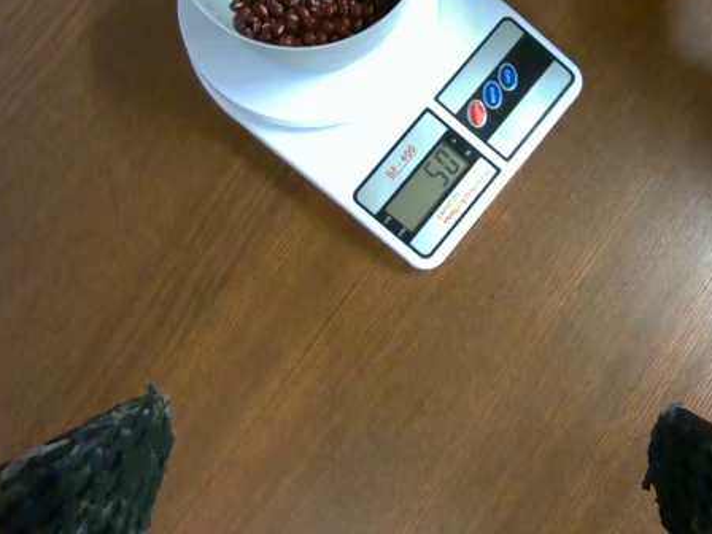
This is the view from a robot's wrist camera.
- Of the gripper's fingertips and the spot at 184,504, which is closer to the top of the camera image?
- The gripper's fingertips.
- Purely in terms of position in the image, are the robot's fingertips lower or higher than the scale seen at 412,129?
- Lower.
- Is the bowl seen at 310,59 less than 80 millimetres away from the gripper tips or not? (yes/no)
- No.
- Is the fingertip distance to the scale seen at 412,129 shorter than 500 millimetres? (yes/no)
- Yes.
